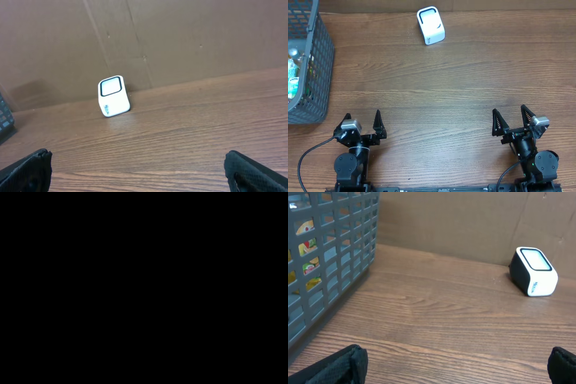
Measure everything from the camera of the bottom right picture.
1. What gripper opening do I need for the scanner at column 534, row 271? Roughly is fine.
Somewhere near 0.11 metres.
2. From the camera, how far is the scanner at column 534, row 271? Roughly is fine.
It's roughly 0.46 metres from the lens.
